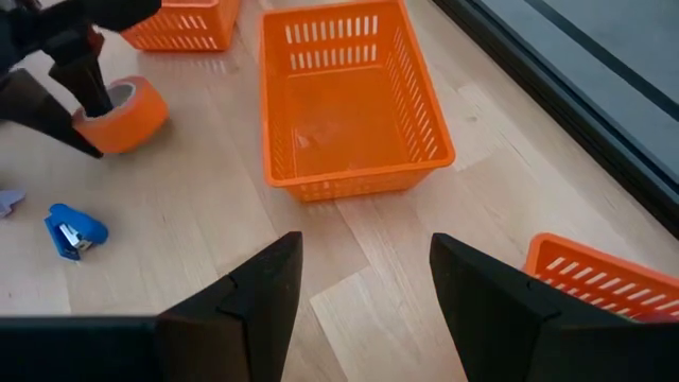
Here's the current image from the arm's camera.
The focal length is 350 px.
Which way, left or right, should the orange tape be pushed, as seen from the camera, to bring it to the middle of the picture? right
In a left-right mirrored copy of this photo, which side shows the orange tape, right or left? right
